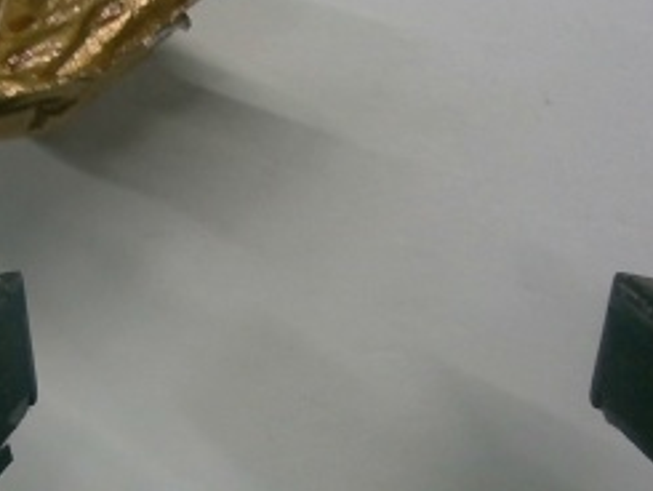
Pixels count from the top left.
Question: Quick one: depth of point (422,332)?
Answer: 5.3 inches.

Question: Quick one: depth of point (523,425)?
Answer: 4.9 inches.

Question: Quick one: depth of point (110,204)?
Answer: 6.0 inches.

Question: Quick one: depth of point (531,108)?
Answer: 6.4 inches.

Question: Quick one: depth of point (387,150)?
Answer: 6.2 inches.

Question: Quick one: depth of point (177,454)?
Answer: 4.8 inches.

